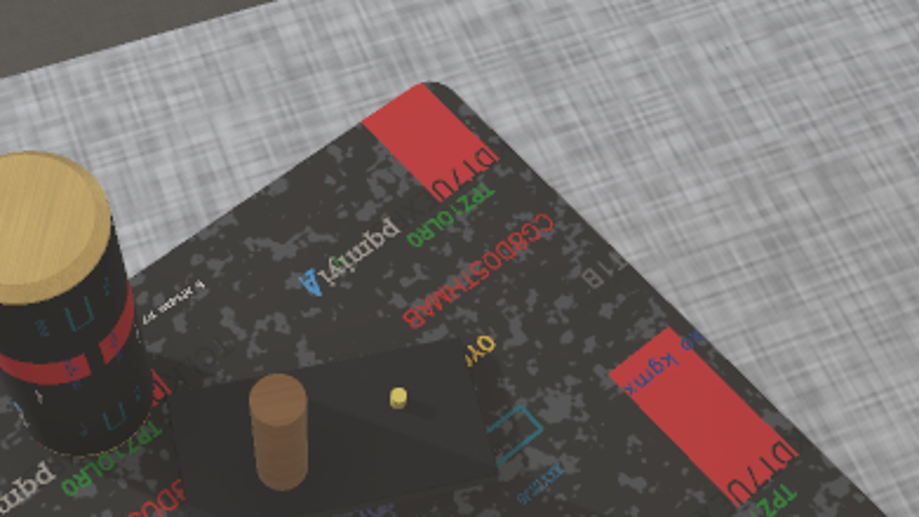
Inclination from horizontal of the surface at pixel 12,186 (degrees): 0°
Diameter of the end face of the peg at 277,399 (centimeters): 1.9 cm
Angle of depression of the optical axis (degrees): 60°
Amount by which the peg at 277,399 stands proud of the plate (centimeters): 6.3 cm
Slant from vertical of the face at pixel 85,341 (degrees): 0°
